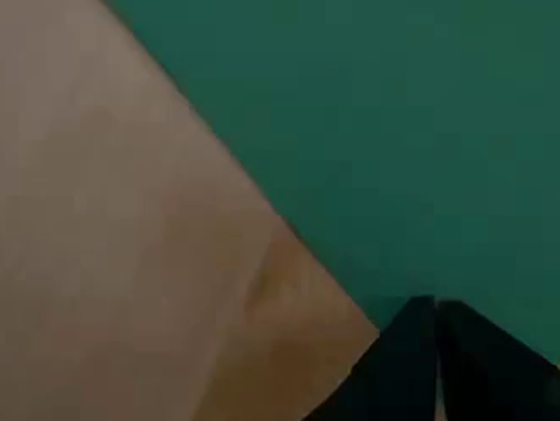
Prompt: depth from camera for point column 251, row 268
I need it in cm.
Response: Around 11.1 centimetres.

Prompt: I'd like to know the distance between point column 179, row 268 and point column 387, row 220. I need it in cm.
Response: Looks like 4.2 centimetres.

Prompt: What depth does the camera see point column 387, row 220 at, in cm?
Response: It's roughly 11.2 centimetres from the lens.

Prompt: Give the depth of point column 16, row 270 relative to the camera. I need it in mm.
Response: Depth: 109 millimetres.

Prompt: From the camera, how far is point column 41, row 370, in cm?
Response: Point column 41, row 370 sits about 10.8 centimetres away.

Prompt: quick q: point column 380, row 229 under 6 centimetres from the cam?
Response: No.

